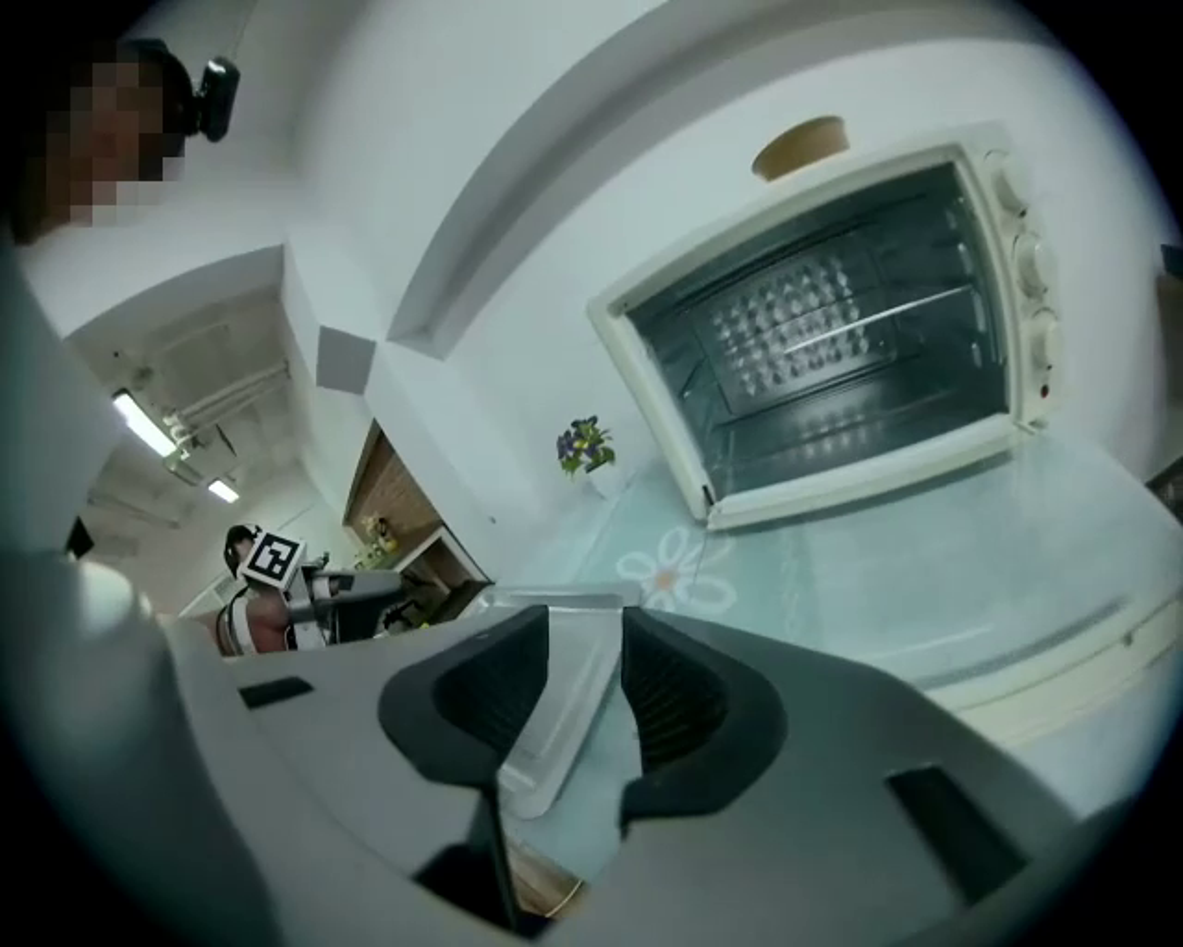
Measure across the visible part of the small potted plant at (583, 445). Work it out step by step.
Physical size ≈ 13.5 cm
Endpoints: (576, 420), (596, 489)
Apparent size = sqrt((596 - 576)^2 + (489 - 420)^2) = 72 px
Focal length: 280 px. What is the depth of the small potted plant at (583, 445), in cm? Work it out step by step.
Depth = focal length * physical size / apparent size = 280 * 13.5 / 72 = 52.5 cm
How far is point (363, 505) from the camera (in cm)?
266.5
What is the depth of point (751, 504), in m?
0.250
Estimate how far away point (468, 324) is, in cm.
77.3
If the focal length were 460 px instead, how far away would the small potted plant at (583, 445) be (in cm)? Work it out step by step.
Depth = focal length * physical size / apparent size = 460 * 13.5 / 72 = 86.2 cm
